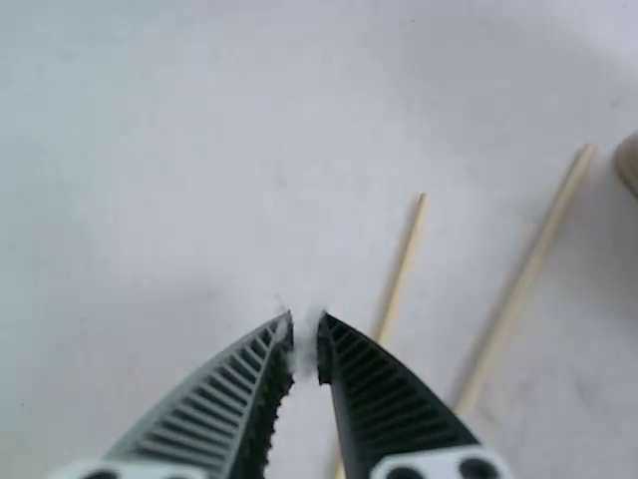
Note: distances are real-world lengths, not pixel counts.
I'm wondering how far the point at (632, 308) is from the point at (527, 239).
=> Around 5.0 cm.
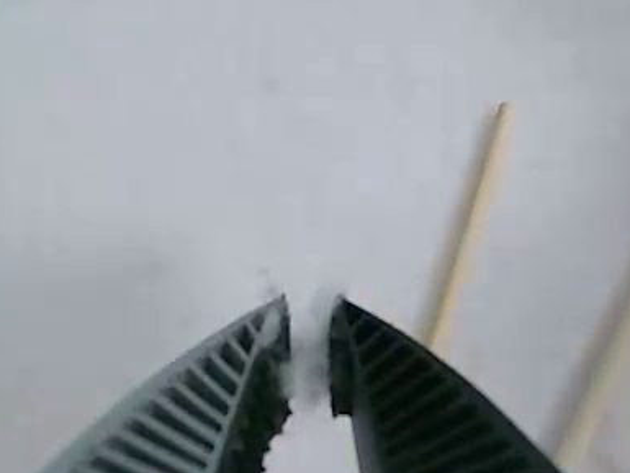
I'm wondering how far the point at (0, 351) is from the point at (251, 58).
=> Around 10.2 cm.
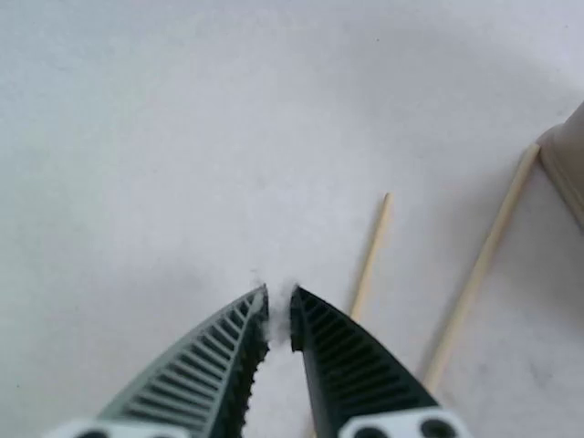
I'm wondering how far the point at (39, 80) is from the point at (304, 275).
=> Around 18.7 cm.
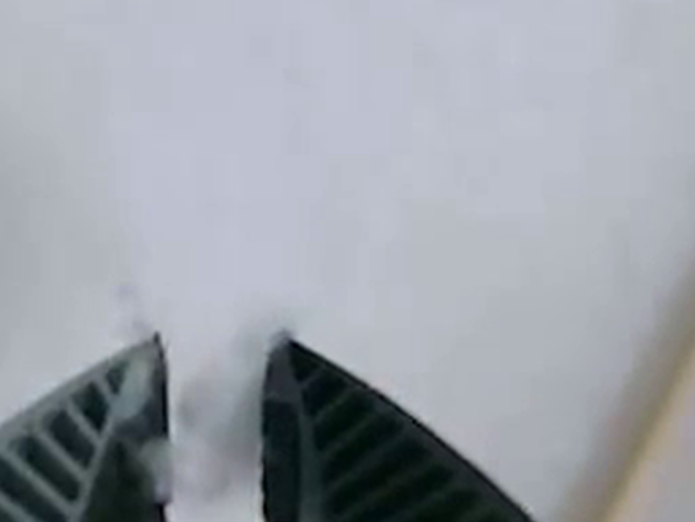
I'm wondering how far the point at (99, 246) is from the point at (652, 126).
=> Around 8.3 cm.
